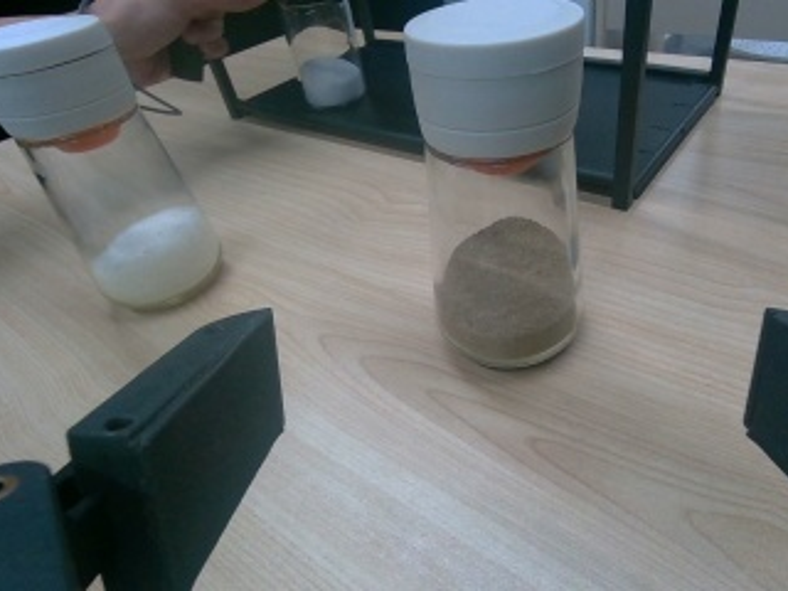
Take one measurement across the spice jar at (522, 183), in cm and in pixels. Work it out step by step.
Actual size ≈ 5.3 cm
Endpoints: (429, 183), (574, 183)
Size in pixels = 574 - 429 = 145 px
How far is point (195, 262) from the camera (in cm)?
29.5
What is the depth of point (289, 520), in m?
0.197
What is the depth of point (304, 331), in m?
0.277
